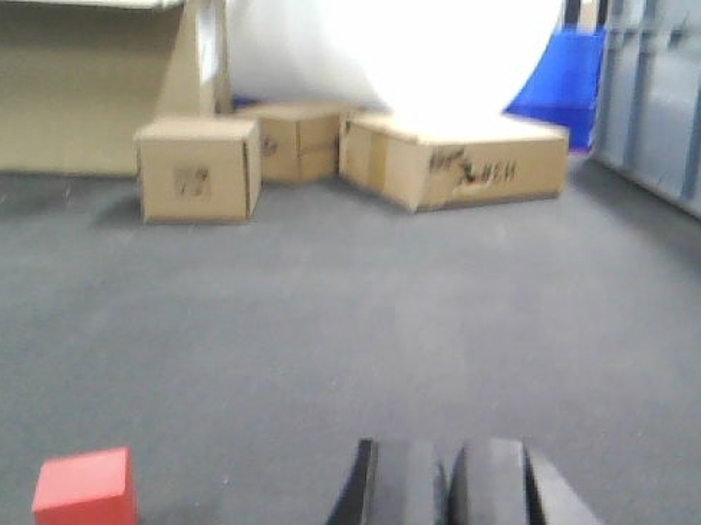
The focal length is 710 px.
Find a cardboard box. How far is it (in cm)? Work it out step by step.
Position in the image: (496, 159)
Edges: (340, 161), (564, 166)
Span in pixels = sqrt((564 - 340)**2 + (166 - 161)**2) = 224 px
Actual span ~ 33.2 cm
Depth = focal length * actual span / span in pixels = 710 * 33.2 / 224 = 105.2 cm
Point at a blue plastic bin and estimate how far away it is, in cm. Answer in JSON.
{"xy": [558, 95], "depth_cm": 160.5}
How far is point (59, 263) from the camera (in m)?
0.688
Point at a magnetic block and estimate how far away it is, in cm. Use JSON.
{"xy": [85, 512], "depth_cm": 31.0}
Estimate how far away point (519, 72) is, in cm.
132.4
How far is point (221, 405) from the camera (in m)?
0.456
